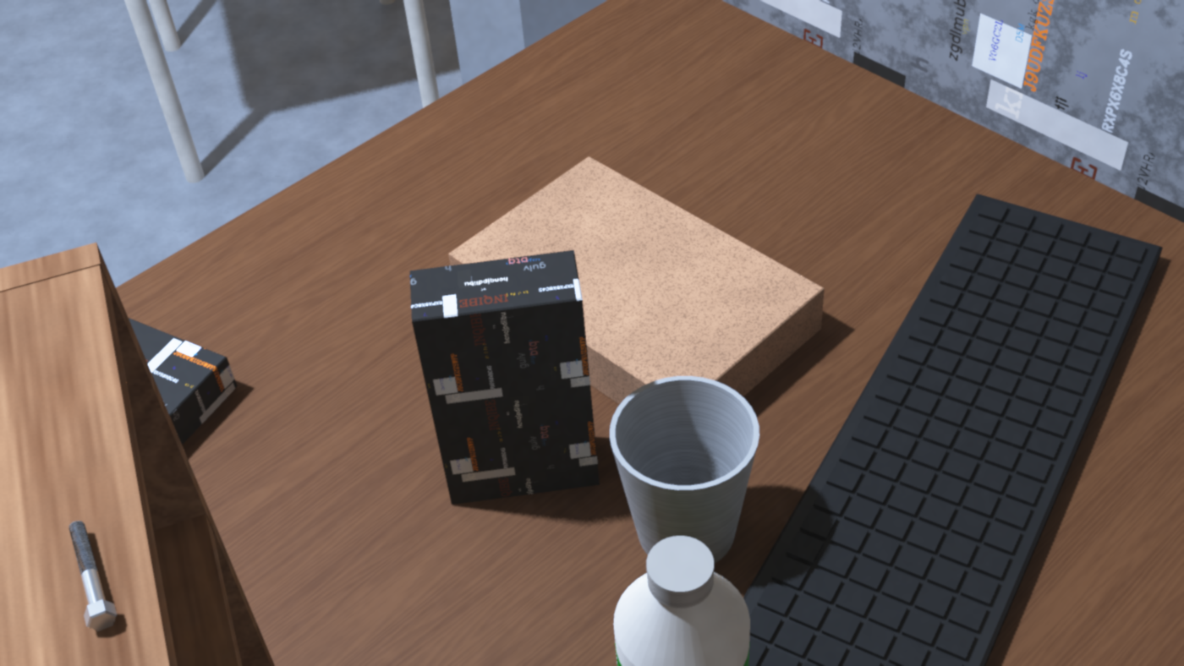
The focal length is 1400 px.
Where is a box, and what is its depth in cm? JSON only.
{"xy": [507, 374], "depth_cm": 77.1}
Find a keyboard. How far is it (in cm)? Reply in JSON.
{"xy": [953, 450], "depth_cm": 83.3}
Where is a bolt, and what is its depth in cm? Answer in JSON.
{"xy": [97, 603], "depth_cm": 41.0}
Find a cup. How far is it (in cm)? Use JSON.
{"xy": [685, 451], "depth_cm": 81.7}
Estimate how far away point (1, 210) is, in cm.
213.2
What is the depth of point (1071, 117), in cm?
100.5
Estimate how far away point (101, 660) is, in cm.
40.6
